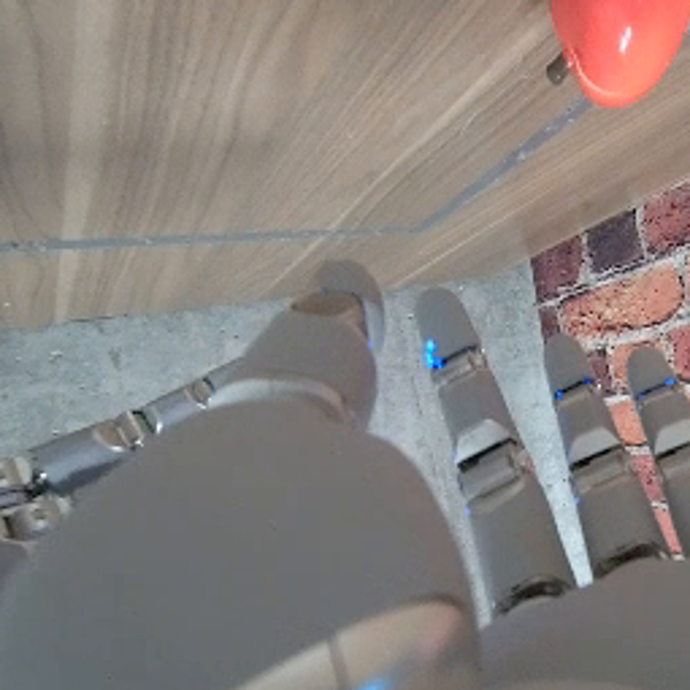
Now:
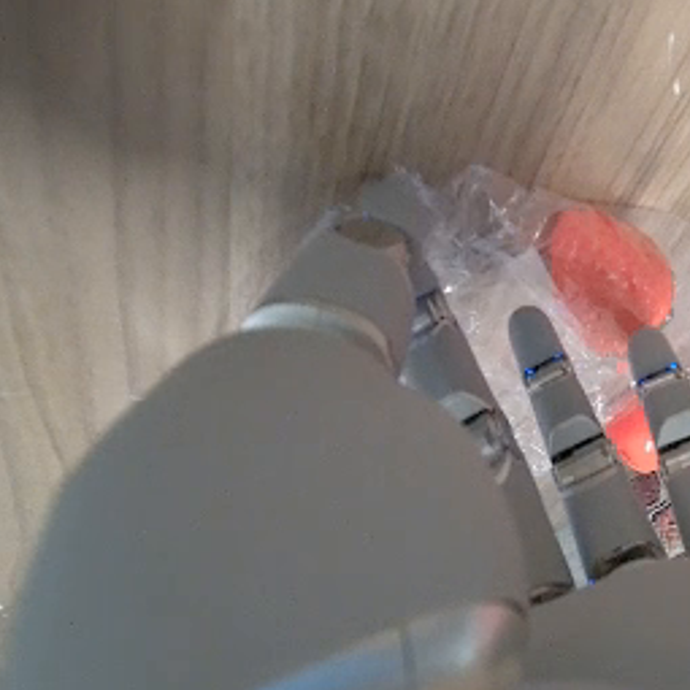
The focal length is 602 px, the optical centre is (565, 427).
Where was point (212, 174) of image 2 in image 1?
out of view
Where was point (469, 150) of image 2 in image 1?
out of view
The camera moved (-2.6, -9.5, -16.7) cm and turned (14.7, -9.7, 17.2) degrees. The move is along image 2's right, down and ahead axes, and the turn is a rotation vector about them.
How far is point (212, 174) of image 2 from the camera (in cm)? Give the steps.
In image 1: out of view, so can't triangulate
Depth by eye ≈ 11.2 cm
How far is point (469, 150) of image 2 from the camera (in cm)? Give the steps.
In image 1: out of view, so can't triangulate
Depth by eye ≈ 14.4 cm
